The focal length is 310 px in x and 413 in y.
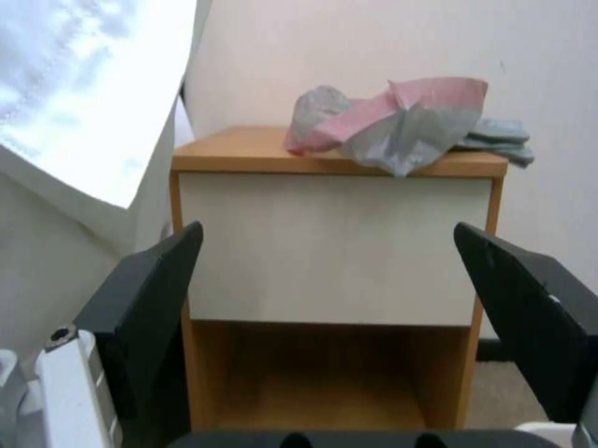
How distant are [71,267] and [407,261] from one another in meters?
0.325

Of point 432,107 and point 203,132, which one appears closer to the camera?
point 432,107

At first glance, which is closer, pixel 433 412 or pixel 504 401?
pixel 433 412

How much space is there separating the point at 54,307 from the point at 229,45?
52.7cm

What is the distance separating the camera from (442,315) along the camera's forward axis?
1.248ft

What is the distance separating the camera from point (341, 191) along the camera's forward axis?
1.122ft

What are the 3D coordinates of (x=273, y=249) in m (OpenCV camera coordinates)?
(-0.031, 0.024, 0.364)

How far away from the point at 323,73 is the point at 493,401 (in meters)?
0.670

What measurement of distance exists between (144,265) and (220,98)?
60.5 centimetres

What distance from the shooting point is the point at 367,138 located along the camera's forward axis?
0.972 ft

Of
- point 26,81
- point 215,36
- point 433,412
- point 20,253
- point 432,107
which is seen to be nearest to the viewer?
point 26,81

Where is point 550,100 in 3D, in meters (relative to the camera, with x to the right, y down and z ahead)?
(0.521, -0.191, 0.625)

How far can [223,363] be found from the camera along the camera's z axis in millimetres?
554

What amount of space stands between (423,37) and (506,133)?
0.958 ft

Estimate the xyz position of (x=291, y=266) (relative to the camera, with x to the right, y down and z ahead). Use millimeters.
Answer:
(-10, 39, 369)

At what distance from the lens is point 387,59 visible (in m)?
0.618

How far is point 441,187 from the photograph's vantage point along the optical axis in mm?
338

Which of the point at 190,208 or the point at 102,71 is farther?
the point at 190,208

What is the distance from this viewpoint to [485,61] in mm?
612

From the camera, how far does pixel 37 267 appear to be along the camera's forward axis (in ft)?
0.610

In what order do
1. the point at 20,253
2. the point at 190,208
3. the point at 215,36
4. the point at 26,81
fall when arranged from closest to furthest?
the point at 26,81 → the point at 20,253 → the point at 190,208 → the point at 215,36

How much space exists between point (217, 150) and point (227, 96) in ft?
1.027

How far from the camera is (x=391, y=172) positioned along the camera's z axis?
0.997 ft
